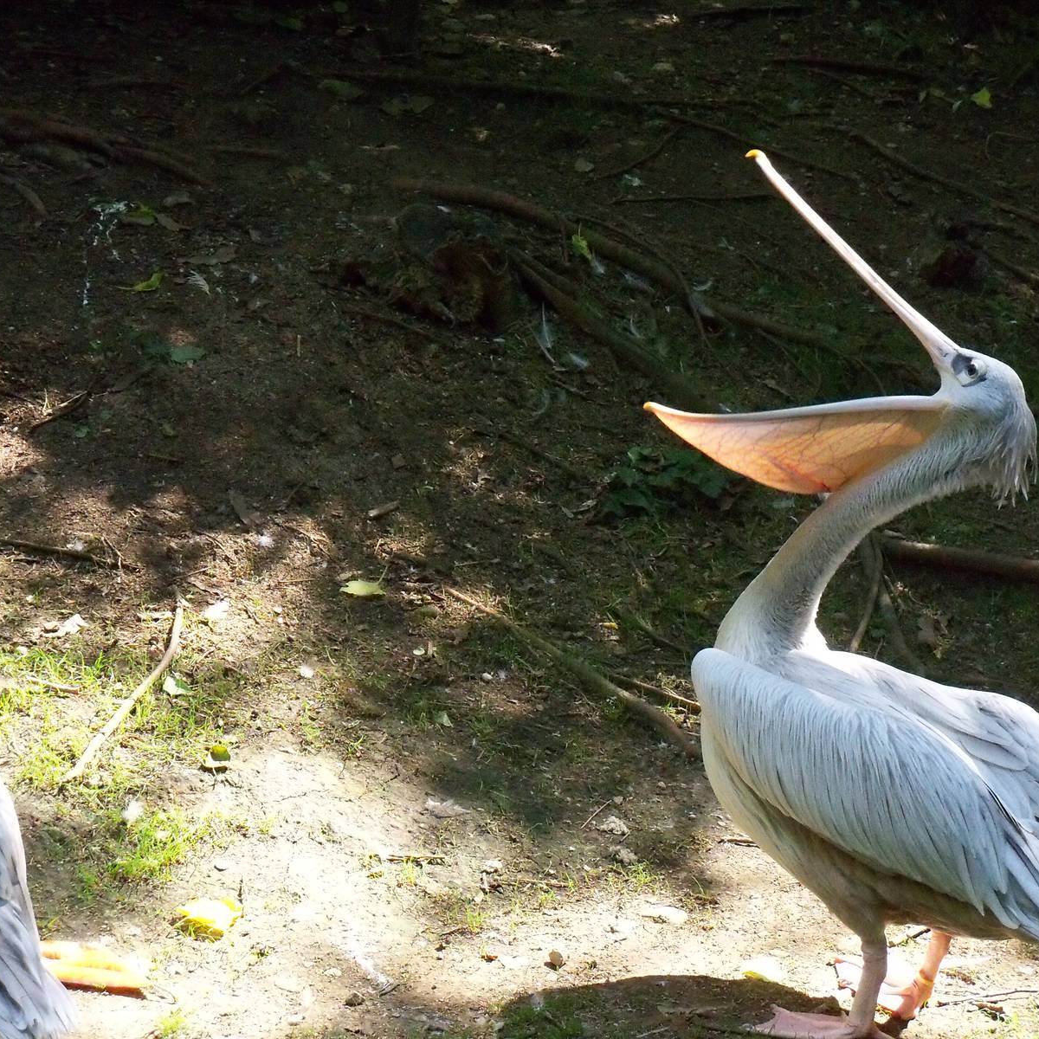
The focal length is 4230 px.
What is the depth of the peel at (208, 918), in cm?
560.6
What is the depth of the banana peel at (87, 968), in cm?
517.4
